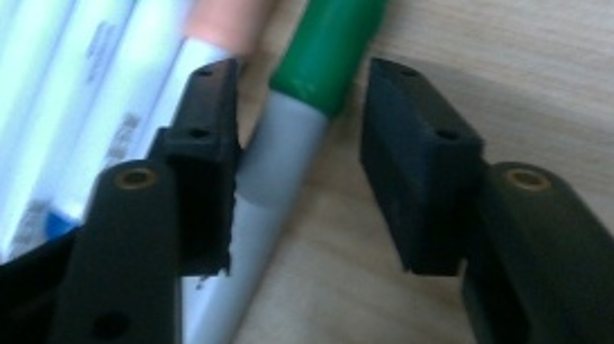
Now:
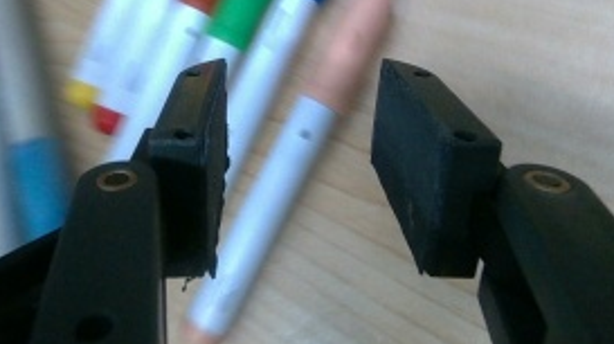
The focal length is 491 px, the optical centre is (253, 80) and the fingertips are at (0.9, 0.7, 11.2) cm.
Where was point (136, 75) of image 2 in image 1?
out of view
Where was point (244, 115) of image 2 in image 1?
[133, 79]
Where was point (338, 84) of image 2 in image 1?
[236, 17]
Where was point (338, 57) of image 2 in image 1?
out of view
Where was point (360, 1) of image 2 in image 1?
out of view
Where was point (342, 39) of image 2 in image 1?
out of view
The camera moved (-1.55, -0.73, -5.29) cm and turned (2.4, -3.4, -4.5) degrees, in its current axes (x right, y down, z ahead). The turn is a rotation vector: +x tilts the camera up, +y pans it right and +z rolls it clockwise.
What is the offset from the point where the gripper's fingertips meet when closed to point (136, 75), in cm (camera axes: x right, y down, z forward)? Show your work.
Same point in image 1: out of view, so can't triangulate
Depth by eye ≈ 18.6 cm
Right of the camera = (x - centre x) · depth / focal length = (136 - 253) · 18.6 / 491 = -4.4 cm
Down from the camera = (y - centre y) · depth / focal length = (75 - 80) · 18.6 / 491 = -0.2 cm
Offset = (right, down, depth) - fingertips = (-4.4, -0.2, 18.6) - (0.9, 0.7, 11.2) = (-5.3, -0.9, 7.4) cm
Between the fingers? no
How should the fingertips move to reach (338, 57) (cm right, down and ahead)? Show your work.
Same point in image 1: out of view, so can't triangulate
Depth by eye ≈ 16.2 cm
Right of the camera = (x - centre x) · depth / focal length = (338 - 253) · 16.2 / 491 = 2.8 cm
Down from the camera = (y - centre y) · depth / focal length = (57 - 80) · 16.2 / 491 = -0.8 cm
Offset = (right, down, depth) - fingertips = (2.8, -0.8, 16.2) - (0.9, 0.7, 11.2) = (1.9, -1.5, 5.0) cm
Between the fingers? no
